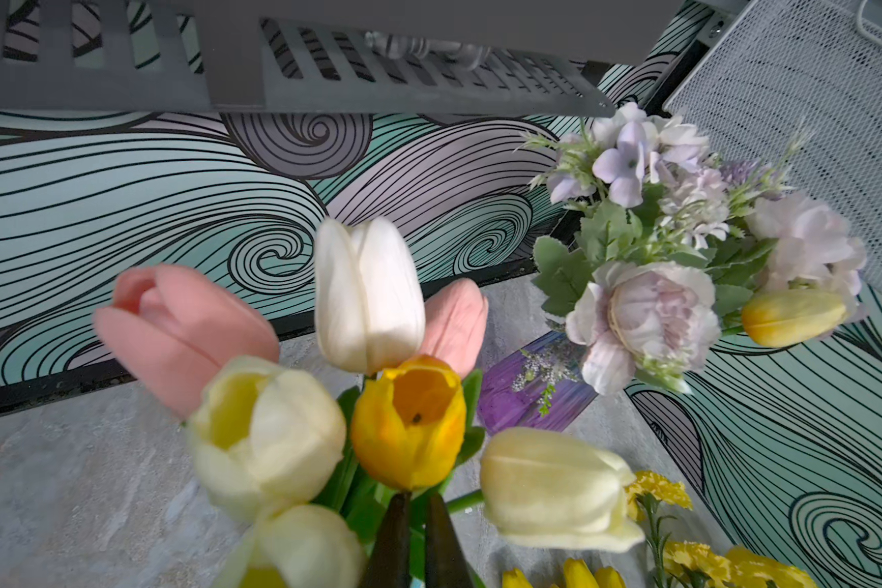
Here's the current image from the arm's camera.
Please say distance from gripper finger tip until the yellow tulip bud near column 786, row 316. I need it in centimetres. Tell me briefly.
The yellow tulip bud near column 786, row 316 is 26.3 centimetres away.

